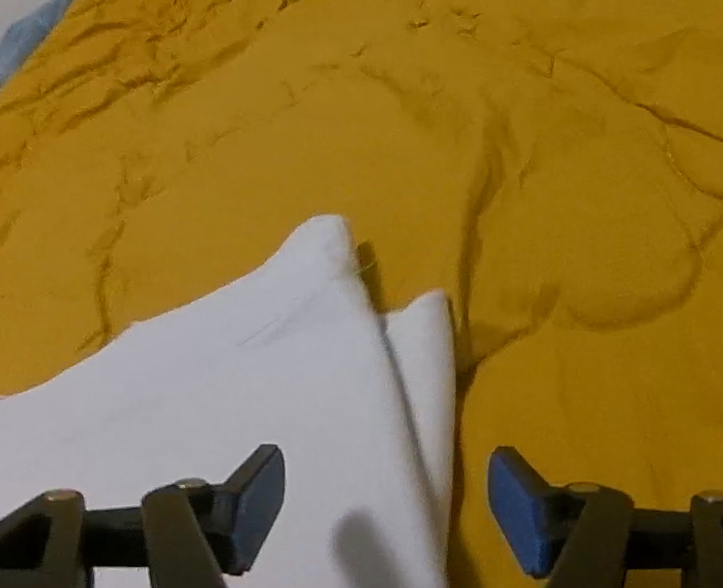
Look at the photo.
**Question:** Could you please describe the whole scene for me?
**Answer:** A folded white cloth lies on a wrinkled mustard-yellow cover that fills most of the view. Two dark gripper fingers with blue inner pads reach in from the bottom edge, one over the cloth and one to its right. A bit of something pale blue shows in the top left corner.

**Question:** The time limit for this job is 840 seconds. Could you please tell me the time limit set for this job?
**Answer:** 840 seconds

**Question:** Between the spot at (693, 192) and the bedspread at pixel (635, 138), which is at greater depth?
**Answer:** The bedspread at pixel (635, 138)

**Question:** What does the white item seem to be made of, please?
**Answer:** It seems to be made of soft woven fabric.

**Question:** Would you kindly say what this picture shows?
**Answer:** It shows an open gripper over the edge of a folded white cloth on a creased yellow cover.

